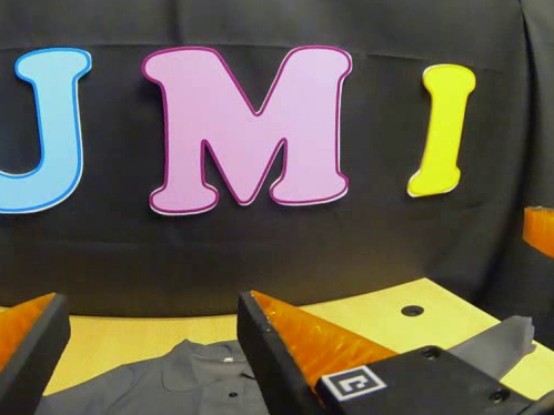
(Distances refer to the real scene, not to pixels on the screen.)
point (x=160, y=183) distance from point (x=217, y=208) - 0.109 metres.
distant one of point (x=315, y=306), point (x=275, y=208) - Point (x=315, y=306).
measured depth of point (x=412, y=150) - 0.653 metres.
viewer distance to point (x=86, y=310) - 0.685 metres.
